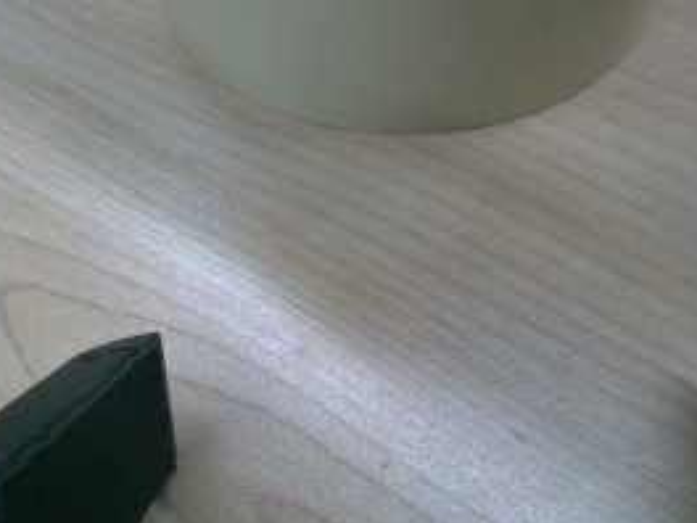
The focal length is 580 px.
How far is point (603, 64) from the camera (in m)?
0.134
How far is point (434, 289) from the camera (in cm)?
11.2
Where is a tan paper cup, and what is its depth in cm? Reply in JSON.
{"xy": [365, 64], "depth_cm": 11.5}
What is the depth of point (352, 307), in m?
0.110
